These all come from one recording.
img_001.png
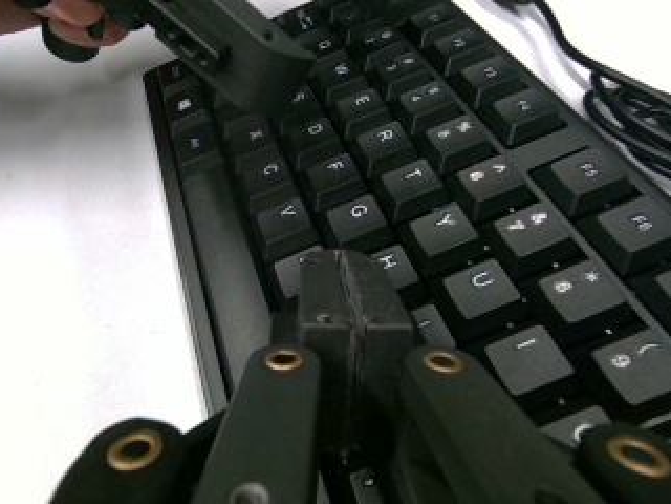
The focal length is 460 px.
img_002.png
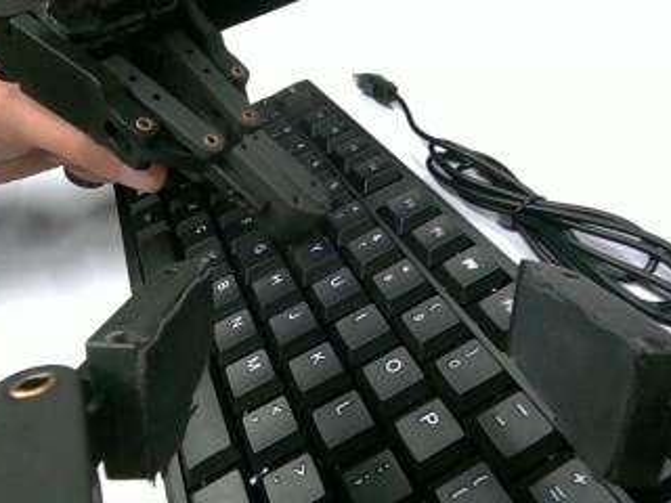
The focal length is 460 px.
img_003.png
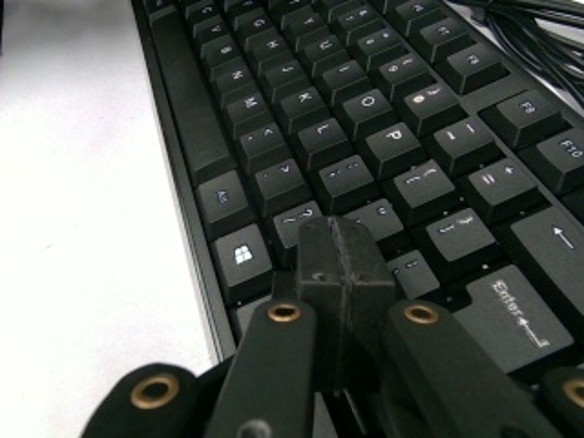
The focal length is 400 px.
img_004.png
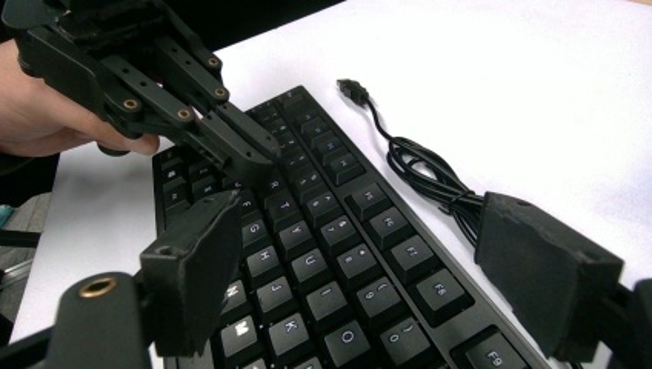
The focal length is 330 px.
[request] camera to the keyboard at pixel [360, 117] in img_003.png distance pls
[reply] 13.6 cm
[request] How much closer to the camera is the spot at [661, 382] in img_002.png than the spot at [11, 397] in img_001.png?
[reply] 7.1 cm
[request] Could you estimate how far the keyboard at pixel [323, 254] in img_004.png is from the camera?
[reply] 15.8 cm
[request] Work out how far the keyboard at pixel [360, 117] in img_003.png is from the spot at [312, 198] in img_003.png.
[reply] 3.4 cm
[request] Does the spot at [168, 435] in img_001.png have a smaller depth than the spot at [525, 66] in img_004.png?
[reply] yes
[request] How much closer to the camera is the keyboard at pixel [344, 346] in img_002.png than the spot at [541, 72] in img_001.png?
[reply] 3.8 cm
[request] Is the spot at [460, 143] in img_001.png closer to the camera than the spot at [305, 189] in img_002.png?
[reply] yes
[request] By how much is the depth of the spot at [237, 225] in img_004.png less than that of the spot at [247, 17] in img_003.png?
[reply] 9.2 cm
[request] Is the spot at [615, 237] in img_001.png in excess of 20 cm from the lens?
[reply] no
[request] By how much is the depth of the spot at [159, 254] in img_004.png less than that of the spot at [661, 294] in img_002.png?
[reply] 8.8 cm
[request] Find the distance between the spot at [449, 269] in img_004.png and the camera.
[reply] 13.5 cm
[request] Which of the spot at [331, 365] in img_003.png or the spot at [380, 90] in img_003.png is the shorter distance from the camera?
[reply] the spot at [331, 365] in img_003.png
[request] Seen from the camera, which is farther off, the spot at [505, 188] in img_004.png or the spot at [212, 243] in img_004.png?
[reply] the spot at [505, 188] in img_004.png
